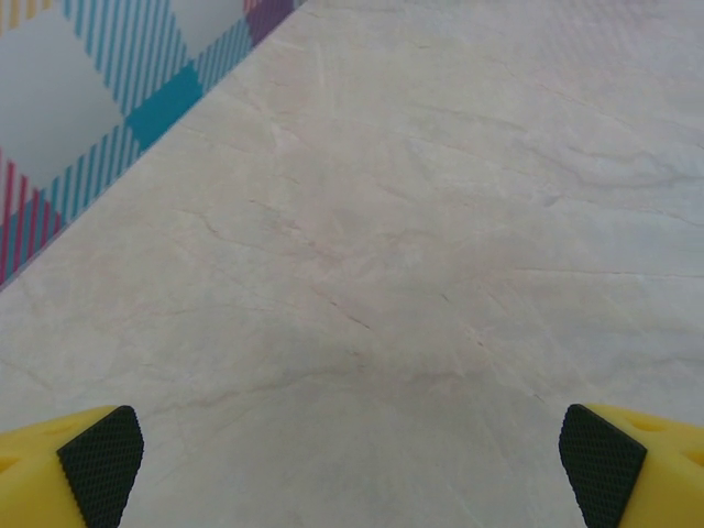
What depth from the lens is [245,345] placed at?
0.677 feet

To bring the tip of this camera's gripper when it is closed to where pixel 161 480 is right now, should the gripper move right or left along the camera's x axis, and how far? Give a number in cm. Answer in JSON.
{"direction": "left", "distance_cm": 7.6}

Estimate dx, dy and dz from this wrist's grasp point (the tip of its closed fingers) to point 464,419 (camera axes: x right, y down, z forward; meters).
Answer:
(0.049, 0.029, 0.086)

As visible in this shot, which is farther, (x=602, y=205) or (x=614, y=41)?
(x=614, y=41)

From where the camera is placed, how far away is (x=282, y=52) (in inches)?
13.96

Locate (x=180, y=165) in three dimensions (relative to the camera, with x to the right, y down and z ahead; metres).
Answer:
(-0.109, -0.066, 0.285)

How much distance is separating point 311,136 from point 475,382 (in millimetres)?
189

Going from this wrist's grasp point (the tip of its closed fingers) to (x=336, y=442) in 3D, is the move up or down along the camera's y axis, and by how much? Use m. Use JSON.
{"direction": "down", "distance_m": 0.038}

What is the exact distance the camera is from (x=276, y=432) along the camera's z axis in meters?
0.182

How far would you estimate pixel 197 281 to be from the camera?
230mm

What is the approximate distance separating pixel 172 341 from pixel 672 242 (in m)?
0.257

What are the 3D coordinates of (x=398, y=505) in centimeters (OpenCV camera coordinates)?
(2.0, 9.1, 16.2)

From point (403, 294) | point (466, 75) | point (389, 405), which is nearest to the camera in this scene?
point (389, 405)

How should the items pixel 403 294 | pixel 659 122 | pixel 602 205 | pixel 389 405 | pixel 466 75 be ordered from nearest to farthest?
1. pixel 389 405
2. pixel 403 294
3. pixel 602 205
4. pixel 659 122
5. pixel 466 75

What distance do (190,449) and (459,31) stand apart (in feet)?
1.165

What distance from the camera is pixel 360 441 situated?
0.581ft

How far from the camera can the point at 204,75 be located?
402 millimetres

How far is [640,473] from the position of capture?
70 mm

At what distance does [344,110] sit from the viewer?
0.304 metres

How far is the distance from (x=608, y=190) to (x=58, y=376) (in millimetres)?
304

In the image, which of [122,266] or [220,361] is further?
[122,266]

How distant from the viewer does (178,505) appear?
169 mm

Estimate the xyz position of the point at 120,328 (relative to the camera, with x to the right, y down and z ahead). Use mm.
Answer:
(-114, 32, 218)

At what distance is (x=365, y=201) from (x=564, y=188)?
0.114 m

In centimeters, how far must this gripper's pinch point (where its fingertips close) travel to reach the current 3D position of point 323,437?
9.4

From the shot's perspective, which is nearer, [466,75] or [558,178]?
[558,178]

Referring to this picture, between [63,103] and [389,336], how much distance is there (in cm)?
27.2
